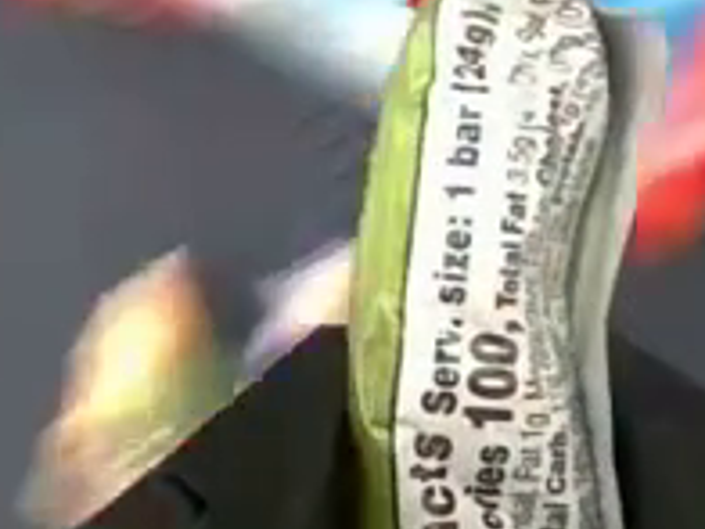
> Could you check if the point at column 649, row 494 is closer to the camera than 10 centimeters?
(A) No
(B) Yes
(B)
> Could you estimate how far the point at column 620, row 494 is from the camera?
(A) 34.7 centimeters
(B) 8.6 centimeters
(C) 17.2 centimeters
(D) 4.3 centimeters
(B)
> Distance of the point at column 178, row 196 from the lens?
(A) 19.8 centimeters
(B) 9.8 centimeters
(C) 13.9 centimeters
(A)
